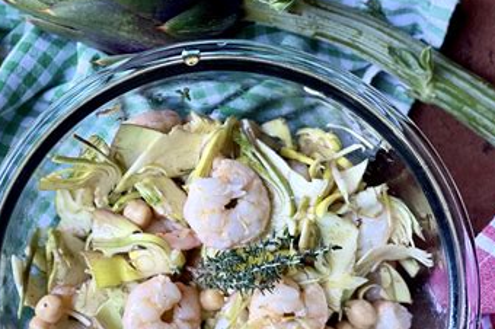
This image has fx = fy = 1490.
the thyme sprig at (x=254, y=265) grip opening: 2.0 centimetres
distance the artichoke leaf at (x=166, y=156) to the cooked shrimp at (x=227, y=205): 4.2 centimetres
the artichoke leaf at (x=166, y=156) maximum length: 4.9 centimetres
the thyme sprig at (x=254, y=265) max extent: 6.2 centimetres
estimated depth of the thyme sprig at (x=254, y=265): 66.5 centimetres
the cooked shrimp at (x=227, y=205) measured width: 3.9 centimetres
